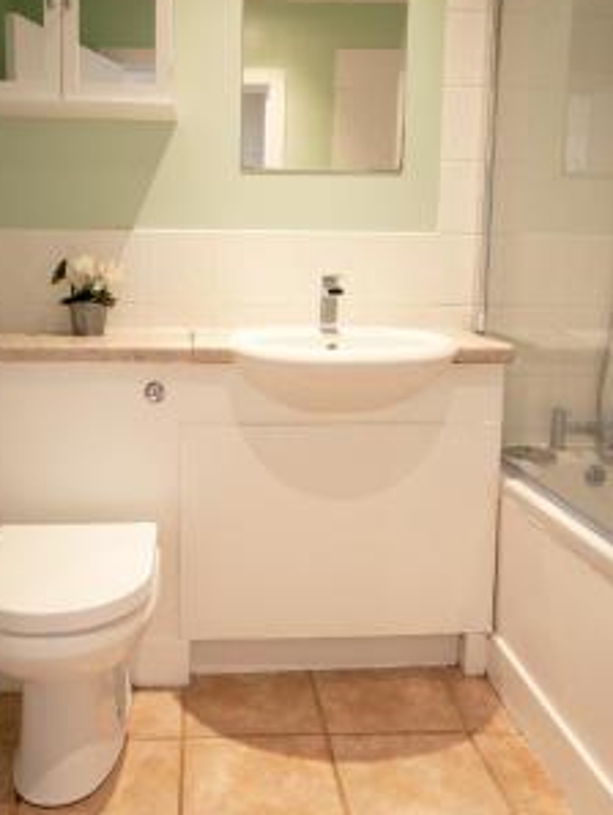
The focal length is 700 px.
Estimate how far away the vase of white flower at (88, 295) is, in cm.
182.6
